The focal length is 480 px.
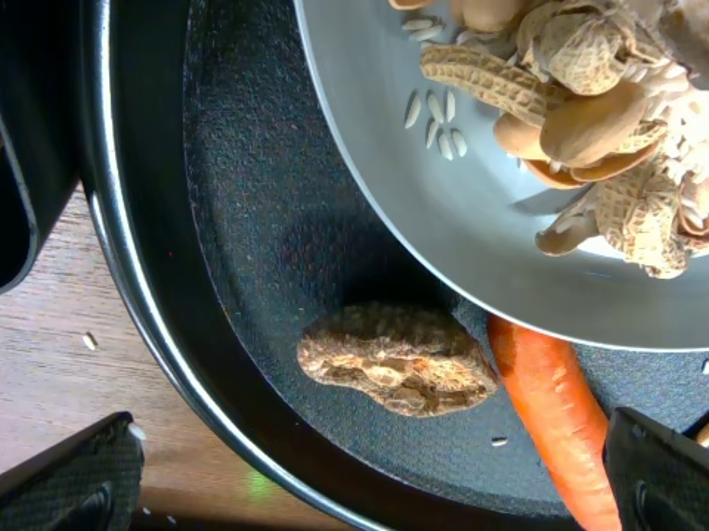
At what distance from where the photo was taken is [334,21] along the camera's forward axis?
9.1 cm

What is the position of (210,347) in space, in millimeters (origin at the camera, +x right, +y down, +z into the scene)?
(-44, 25, 148)

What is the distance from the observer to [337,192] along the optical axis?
12.6cm

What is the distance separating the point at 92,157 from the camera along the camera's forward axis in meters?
0.103

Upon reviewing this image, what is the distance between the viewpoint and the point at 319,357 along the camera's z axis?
5.24 inches

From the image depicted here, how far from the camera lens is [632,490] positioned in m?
0.084

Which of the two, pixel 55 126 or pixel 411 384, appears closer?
pixel 55 126

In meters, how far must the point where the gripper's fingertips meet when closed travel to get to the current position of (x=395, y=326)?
0.037

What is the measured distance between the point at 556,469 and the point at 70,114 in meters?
0.168

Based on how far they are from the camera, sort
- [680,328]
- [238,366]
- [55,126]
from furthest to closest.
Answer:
1. [238,366]
2. [680,328]
3. [55,126]

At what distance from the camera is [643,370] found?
16.2 cm

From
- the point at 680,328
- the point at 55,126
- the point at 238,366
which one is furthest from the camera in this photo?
the point at 238,366

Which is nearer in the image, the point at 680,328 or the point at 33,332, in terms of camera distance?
the point at 680,328

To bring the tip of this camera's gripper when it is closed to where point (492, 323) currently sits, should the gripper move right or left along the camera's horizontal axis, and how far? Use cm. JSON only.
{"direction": "right", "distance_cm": 3.7}

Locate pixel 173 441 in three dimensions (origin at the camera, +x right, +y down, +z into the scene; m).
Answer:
(-0.076, 0.075, 0.205)

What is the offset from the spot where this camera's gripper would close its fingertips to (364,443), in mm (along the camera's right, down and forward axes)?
(1, 39, 101)

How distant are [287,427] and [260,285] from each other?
6.3cm

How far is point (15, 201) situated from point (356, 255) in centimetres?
8.9

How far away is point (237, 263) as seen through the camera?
14.2 cm

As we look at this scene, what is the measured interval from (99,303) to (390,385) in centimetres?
9.7

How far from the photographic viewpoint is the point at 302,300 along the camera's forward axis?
15.0 centimetres

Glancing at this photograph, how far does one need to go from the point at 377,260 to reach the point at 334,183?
0.089ft

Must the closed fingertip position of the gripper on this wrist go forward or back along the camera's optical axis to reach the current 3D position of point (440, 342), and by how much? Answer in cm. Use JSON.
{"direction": "forward", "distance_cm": 2.9}

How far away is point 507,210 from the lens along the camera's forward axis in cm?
12.2

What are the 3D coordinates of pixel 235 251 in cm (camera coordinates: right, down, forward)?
(-3.4, -0.4, 14.0)

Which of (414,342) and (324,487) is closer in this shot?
(414,342)

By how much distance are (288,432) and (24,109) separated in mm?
133
